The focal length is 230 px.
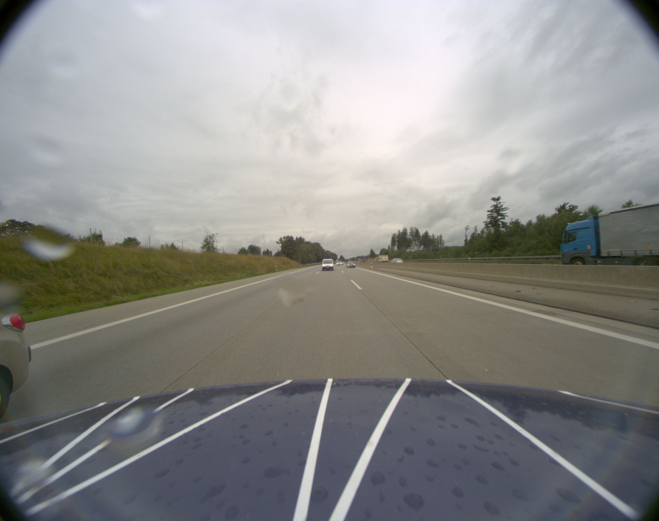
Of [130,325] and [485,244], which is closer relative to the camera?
[130,325]

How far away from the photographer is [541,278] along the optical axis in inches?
375

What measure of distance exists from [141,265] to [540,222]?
298 ft

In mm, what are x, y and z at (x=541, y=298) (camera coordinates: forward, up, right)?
(8248, -1247, 7498)

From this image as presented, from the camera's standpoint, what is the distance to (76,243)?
15.7 m

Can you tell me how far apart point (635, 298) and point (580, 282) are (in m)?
1.56

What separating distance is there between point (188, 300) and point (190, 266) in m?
15.1

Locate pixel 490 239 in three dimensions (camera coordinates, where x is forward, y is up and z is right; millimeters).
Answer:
(77793, 7796, 53543)

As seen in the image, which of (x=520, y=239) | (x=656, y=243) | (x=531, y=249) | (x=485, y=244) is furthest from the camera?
(x=485, y=244)

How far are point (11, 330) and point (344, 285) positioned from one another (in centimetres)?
1383

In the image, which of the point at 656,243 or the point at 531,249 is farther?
the point at 531,249

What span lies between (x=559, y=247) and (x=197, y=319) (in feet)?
233

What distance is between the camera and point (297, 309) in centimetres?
806

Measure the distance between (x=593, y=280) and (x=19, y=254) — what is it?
2501 centimetres

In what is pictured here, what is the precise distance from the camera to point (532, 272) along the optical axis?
32.9 ft

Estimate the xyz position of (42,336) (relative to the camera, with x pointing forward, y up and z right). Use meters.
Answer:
(2.64, -0.83, -3.29)

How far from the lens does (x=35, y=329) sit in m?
2.64

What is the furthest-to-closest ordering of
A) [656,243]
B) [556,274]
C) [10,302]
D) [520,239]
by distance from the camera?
1. [520,239]
2. [656,243]
3. [556,274]
4. [10,302]

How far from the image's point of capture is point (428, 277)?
18097 millimetres

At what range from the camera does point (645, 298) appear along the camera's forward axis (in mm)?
6329

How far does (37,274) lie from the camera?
1121cm

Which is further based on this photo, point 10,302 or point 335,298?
point 335,298

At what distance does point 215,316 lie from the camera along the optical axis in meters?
7.38
